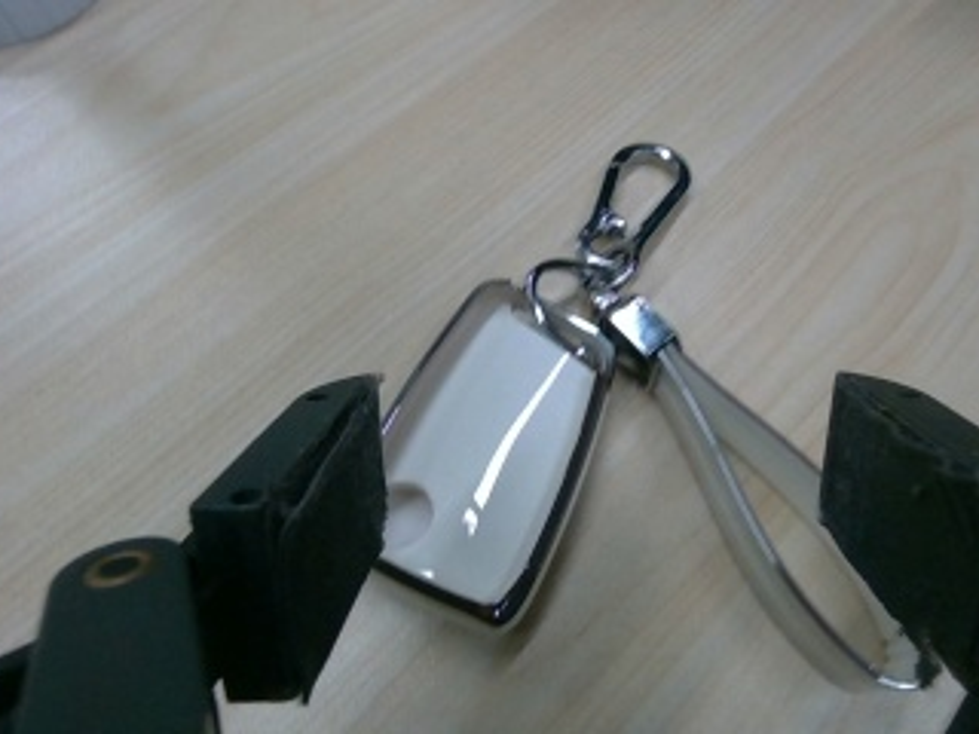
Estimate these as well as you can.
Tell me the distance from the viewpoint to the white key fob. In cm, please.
13.7
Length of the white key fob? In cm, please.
6.0
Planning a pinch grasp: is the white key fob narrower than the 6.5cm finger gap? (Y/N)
Y
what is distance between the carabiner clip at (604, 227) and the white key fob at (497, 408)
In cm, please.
5.8
